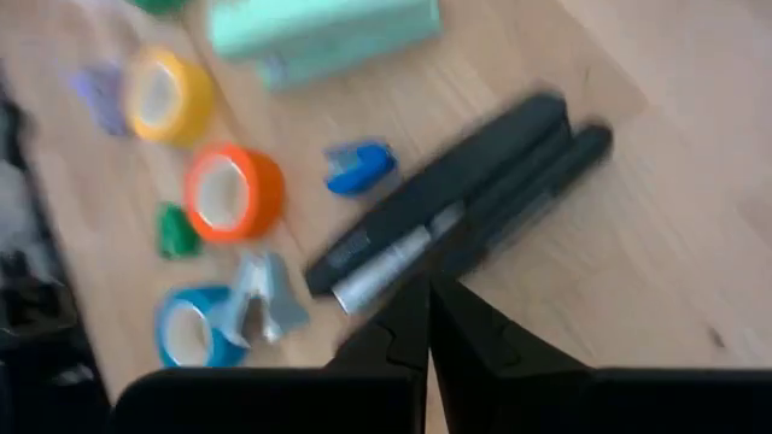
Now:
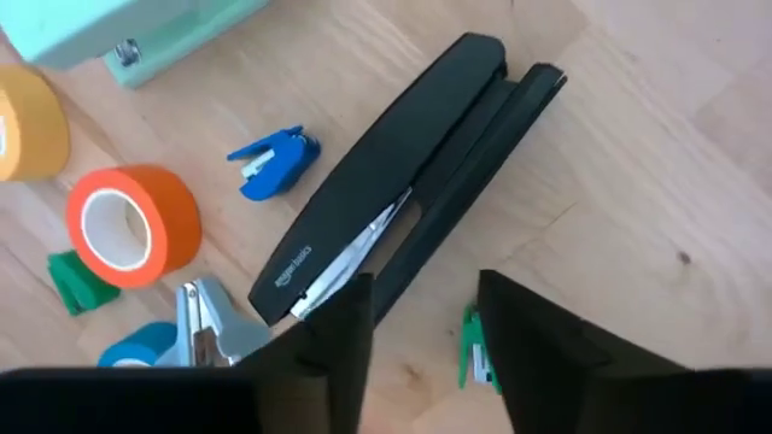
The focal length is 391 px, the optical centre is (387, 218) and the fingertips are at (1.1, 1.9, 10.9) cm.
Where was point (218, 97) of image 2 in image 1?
[331, 110]
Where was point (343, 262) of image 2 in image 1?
[392, 260]
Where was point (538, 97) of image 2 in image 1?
[583, 150]
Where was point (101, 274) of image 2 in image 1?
[197, 227]
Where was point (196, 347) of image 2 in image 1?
[247, 309]
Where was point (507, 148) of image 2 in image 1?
[550, 190]
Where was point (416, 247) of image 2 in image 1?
[457, 261]
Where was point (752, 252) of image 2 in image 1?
out of view
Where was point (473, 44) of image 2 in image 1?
[541, 103]
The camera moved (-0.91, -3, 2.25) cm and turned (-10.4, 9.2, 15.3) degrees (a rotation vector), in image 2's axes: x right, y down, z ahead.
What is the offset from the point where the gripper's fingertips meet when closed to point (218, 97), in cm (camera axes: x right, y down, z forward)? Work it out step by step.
Match in image 1: (331, 110)
Lens distortion: small
Corrected for the turn = (331, 110) rotated by (10.4, -9.2, -15.3) degrees = (219, 53)
Shift in y = 53 - 97 = -44 px
Pixels from centre = 53 - 218 = -165 px
Depth = (focal length · move down - pixels from centre · move ahead) / shift = (391 · (-3) - (-165) · 2.25) / (-44) = (-1173 - (-371.25)) / (-44) = -801.75 / (-44) = 18.2 cm
Right of the camera = (x - centre x) · depth / focal length = (218 - 387) · 18.2 / 391 = -7.9 cm
Down from the camera = (y - centre y) · depth / focal length = (97 - 218) · 18.2 / 391 = -5.6 cm
From the fingertips = (right, down, depth) - fingertips = (-7.9, -5.6, 18.2) - (1.1, 1.9, 10.9) = (-9.0, -7.5, 7.3) cm
Would closing now pinch that exact spot? no
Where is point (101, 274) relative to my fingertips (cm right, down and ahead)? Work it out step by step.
Match in image 1: (197, 227)
Lens distortion: small
Corrected for the turn = (197, 227) rotated by (10.4, -9.2, -15.3) degrees = (113, 218)
Shift in y = 218 - 274 = -56 px
Pixels from centre = 218 - 218 = 0 px
Depth = (focal length · move down - pixels from centre · move ahead) / shift = (391 · (-3) - 0 · 2.25) / (-56) = (-1173 - 0) / (-56) = -1173 / (-56) = 20.9 cm
Right of the camera ≈ -15.5 cm
Down from the camera ≈ 3.0 cm
From the fingertips = (right, down, depth) - fingertips = (-15.5, 3.0, 20.9) - (1.1, 1.9, 10.9) = (-16.6, 1.1, 10.0) cm
Would closing now pinch that exact spot? no
